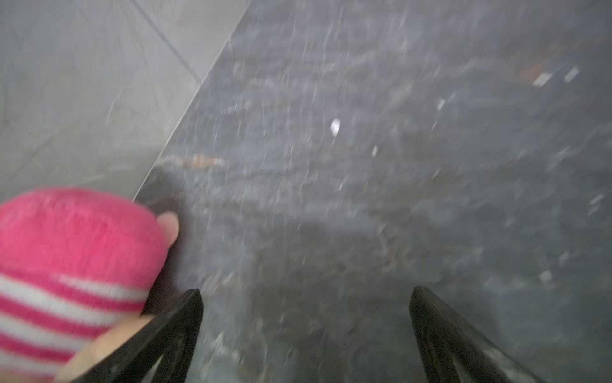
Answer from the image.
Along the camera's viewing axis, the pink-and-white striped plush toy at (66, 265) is 11.0 cm out.
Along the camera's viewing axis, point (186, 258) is 16.7 cm out.
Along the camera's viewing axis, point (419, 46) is 17.5 cm out.
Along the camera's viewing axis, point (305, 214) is 15.1 cm out.
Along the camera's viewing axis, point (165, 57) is 23.8 cm out.
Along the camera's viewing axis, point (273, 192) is 16.4 cm out.
